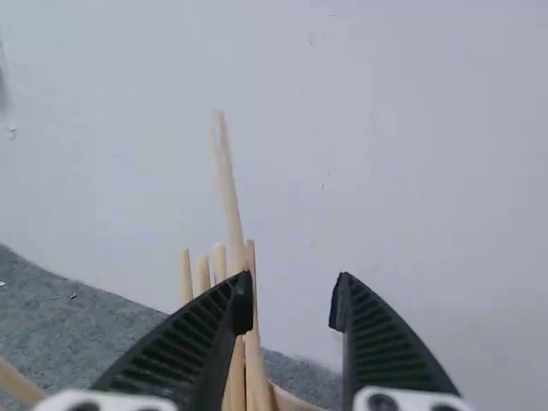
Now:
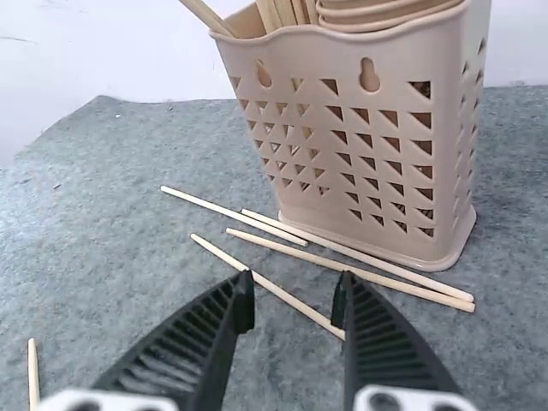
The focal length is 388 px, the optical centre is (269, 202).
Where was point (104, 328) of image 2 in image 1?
out of view
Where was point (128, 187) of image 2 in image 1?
out of view
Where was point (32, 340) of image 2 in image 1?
out of view
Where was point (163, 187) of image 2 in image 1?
out of view
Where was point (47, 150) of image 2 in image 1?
out of view
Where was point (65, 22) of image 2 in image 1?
out of view
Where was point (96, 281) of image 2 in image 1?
out of view
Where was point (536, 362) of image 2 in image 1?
out of view
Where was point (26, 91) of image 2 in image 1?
out of view
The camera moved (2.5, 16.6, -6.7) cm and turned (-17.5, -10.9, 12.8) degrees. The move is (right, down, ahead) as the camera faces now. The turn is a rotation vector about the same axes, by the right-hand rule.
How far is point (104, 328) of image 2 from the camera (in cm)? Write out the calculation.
Same point in image 1: out of view, so can't triangulate
Depth by eye ≈ 28.9 cm
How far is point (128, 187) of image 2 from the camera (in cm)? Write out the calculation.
Same point in image 1: out of view, so can't triangulate
Depth by eye ≈ 42.2 cm
